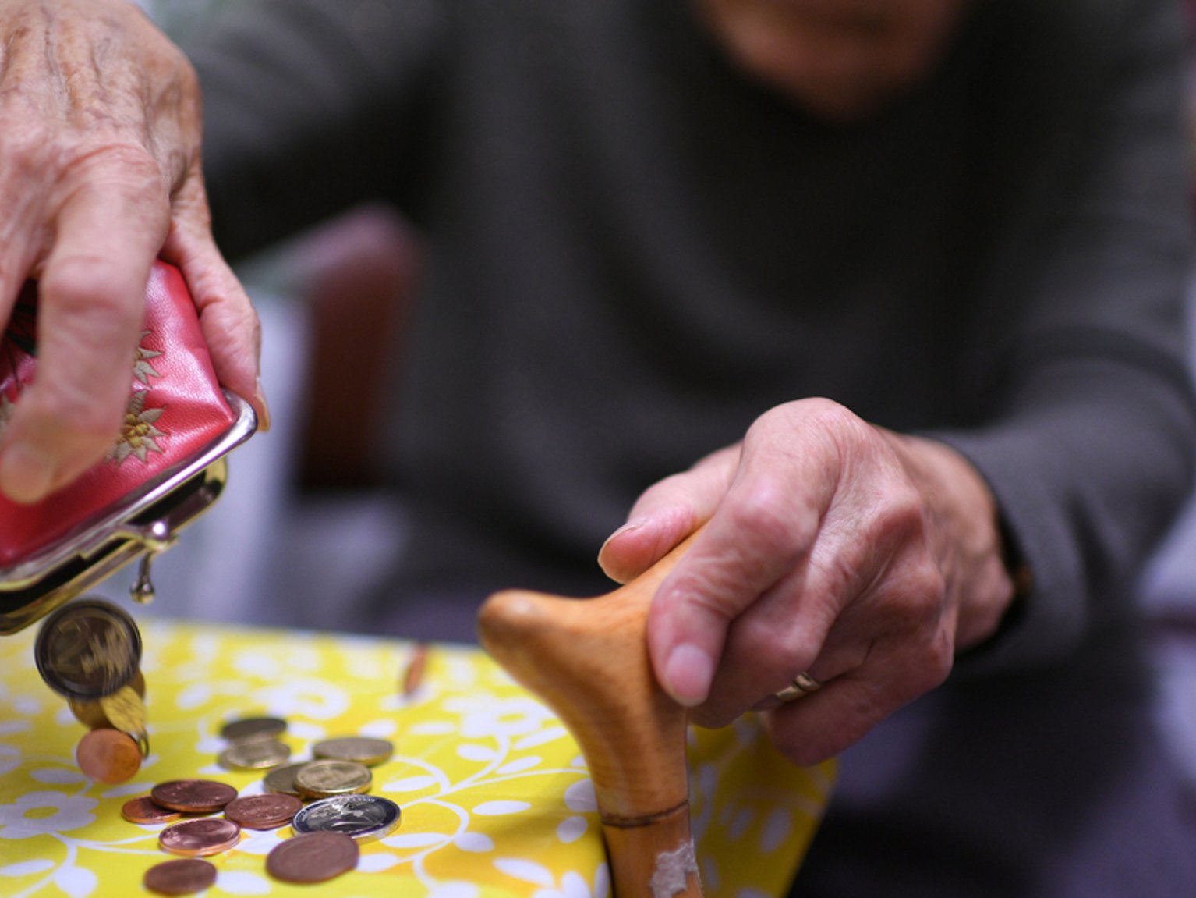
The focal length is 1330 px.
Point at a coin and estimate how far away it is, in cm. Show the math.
Position in the image: (348, 817)
Edge pixels: (291, 818), (400, 815)
Size in pixels = √((400 - 291)² + (818 - 815)²) = 109 px
True size ≈ 2.3 cm
Distance from the camera = focal length · true size / size in pixels = 1330 · 2.3 / 109 = 28.1 cm
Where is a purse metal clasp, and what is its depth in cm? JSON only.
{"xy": [97, 541], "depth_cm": 28.8}
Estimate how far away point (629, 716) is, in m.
0.27
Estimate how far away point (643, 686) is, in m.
0.27
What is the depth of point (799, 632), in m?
0.28
